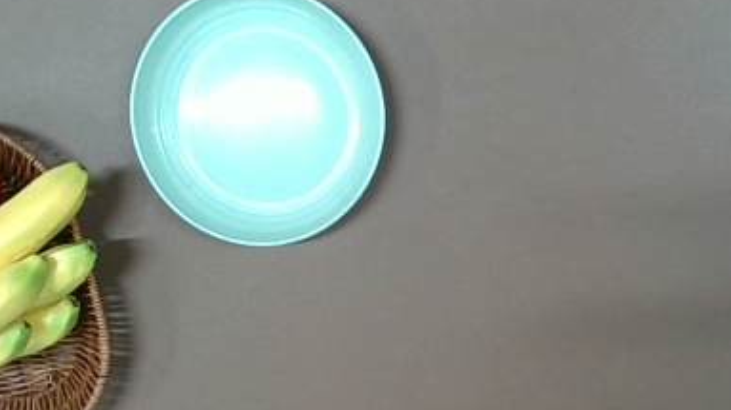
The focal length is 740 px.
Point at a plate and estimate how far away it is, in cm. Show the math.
Pixel: (256, 86)
Edges: (130, 114), (384, 114)
Apparent span = 384 - 130 = 254 px
Actual span ≈ 19.7 cm
Depth = focal length × actual span / apparent span = 740 × 19.7 / 254 = 57.4 cm
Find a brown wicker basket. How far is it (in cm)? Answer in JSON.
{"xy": [18, 409], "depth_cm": 63.9}
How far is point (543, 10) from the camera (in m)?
0.57
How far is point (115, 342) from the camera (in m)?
0.64
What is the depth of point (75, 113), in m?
0.60
